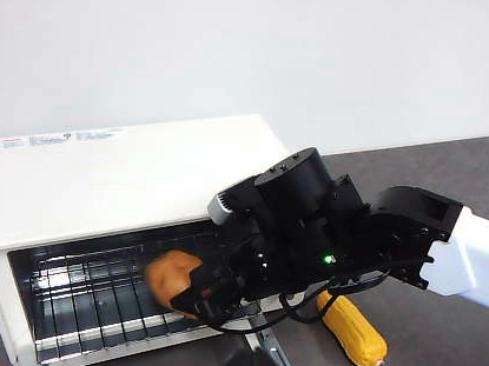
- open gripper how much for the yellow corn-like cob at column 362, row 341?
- I'd say 4.4 centimeters.
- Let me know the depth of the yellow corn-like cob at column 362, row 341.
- The depth is 65.2 centimeters.
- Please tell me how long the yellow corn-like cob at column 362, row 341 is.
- It measures roughly 9.5 centimeters.
